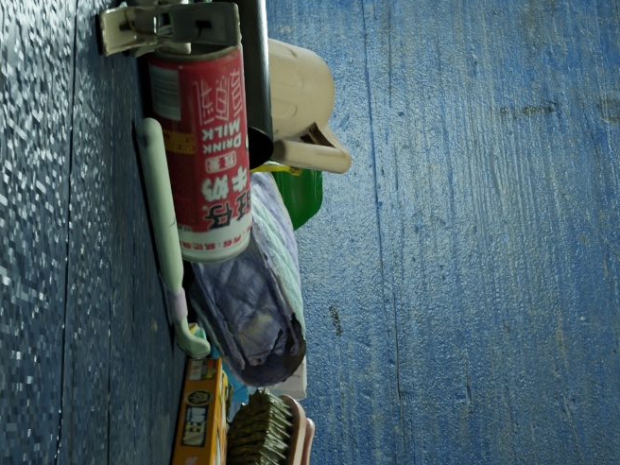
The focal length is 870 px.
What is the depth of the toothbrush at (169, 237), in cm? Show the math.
Opposite edges: (142, 118), (197, 358)
Real size across the view ≈ 13.9 cm
Size in the image = √((197 − 142)² + (358 − 118)²) = 246 px
Distance = focal length × real size / size in the image = 870 × 13.9 / 246 = 49.2 cm
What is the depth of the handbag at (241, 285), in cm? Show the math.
Opposite edges: (250, 173), (269, 385)
Real size across the view ≈ 17.1 cm
Size in the image = √((269 − 250)² + (385 − 173)²) = 213 px
Distance = focal length × real size / size in the image = 870 × 17.1 / 213 = 69.8 cm
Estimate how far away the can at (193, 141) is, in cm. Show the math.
Opposite edges: (193, 50), (211, 263)
Real size across the view ≈ 12.2 cm
Size in the image = √((211 − 193)² + (263 − 50)²) = 214 px
Distance = focal length × real size / size in the image = 870 × 12.2 / 214 = 49.6 cm
